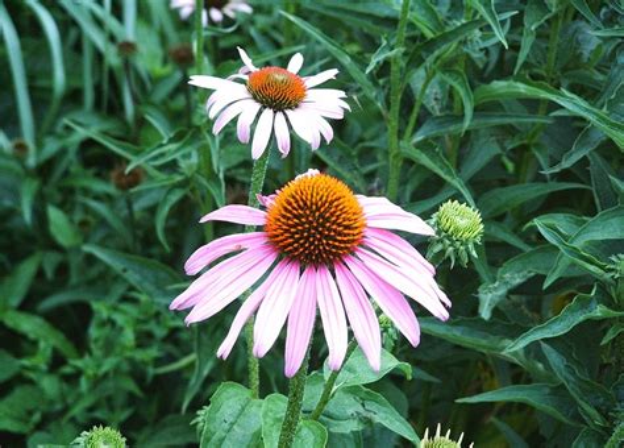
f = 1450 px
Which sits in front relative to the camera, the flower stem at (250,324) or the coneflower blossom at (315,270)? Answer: the coneflower blossom
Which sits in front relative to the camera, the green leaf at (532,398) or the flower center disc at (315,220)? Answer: the flower center disc
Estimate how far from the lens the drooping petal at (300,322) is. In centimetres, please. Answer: 49.7 cm
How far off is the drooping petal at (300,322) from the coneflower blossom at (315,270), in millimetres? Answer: 30 mm
